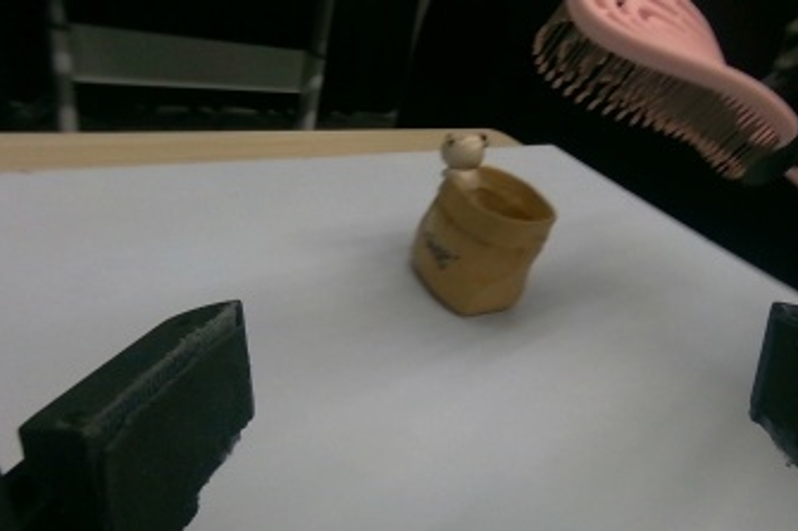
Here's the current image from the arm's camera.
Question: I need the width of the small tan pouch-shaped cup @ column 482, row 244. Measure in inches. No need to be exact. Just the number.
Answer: 3

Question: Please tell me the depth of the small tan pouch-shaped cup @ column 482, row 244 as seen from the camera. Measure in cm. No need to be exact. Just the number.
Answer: 31

